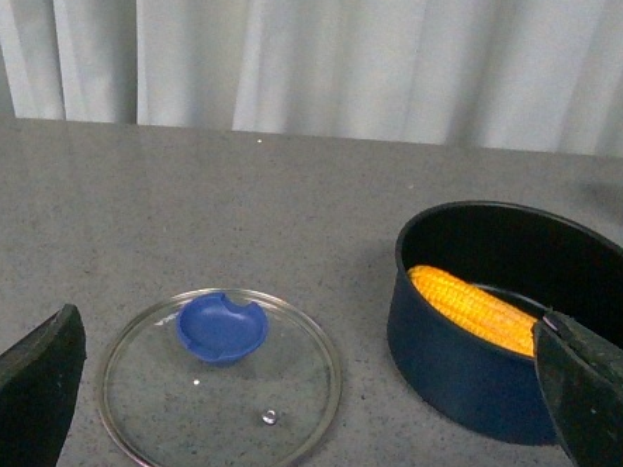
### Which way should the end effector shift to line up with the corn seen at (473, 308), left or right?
right

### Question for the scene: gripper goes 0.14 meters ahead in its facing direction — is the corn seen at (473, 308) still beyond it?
yes

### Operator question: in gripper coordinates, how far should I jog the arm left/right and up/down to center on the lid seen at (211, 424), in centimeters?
3.5 left and 23.2 down

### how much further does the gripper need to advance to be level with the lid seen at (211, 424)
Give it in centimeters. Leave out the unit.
16.8

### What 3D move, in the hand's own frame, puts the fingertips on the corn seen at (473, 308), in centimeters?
14.4 right, 18.2 down and 22.3 forward

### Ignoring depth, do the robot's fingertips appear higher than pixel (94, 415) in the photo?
yes

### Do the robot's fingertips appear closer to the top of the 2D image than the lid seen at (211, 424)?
yes

